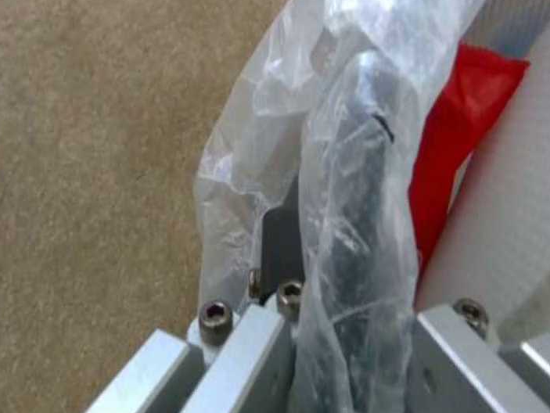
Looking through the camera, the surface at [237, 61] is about 0.475 m away.
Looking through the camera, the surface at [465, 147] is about 0.164 m away.
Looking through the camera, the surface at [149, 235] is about 0.369 m away.
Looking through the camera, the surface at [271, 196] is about 0.149 m away.
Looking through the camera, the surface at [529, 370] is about 0.080 m away.
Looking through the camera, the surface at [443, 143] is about 0.166 m away.
